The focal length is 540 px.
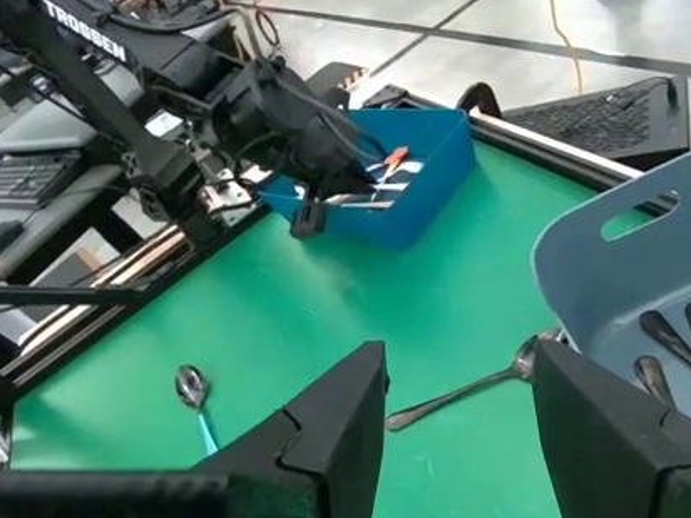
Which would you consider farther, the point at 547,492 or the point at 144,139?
the point at 144,139

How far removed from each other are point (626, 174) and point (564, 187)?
70mm

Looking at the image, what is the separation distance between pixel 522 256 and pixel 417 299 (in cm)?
11.7

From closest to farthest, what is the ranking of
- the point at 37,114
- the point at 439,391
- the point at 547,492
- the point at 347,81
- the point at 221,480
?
the point at 221,480 < the point at 547,492 < the point at 439,391 < the point at 37,114 < the point at 347,81

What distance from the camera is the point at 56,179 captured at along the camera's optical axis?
1.222 m

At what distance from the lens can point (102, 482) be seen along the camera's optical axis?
0.123 ft

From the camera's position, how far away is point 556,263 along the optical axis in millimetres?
381

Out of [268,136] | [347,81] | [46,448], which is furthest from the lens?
[347,81]

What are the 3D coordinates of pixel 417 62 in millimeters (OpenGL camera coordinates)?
(428, 1149, -3201)

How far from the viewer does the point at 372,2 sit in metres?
4.414

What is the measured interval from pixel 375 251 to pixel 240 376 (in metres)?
0.212

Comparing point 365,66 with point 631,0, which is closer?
point 631,0

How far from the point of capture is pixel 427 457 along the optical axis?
436mm

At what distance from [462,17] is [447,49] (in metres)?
0.371

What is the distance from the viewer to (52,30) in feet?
2.136

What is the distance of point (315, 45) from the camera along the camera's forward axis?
4207mm

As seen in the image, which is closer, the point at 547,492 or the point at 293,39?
the point at 547,492

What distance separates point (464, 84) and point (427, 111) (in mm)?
2189

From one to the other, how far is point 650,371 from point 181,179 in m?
0.616

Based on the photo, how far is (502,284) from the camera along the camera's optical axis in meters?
0.525

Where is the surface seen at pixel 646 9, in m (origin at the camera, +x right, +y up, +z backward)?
(1.393, 1.160, -2.413)

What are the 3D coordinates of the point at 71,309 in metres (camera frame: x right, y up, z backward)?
(-0.425, -0.081, -0.896)

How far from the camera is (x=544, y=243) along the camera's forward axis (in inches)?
14.70
